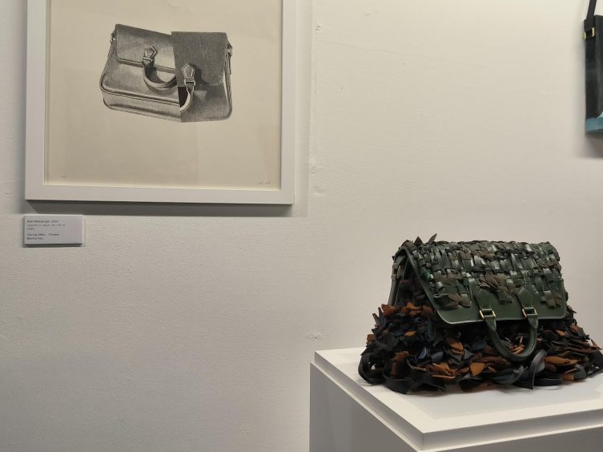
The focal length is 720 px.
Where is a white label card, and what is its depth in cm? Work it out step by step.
Position in the image: (54, 230)
Edges: (24, 231), (83, 230)
Size in the image = sqrt((83 - 24)^2 + (231 - 230)^2) = 59 px
Physical size ≈ 13.8 cm
Distance = focal length * physical size / size in the image = 720 * 13.8 / 59 = 168.4 cm
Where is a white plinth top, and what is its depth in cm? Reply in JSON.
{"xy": [503, 407], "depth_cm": 139.5}
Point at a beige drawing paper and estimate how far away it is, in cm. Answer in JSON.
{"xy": [165, 12], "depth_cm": 177.1}
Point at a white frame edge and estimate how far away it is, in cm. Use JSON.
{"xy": [39, 73], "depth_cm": 165.0}
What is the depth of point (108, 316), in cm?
173.5
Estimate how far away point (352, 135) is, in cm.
196.4
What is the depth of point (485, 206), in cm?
211.2
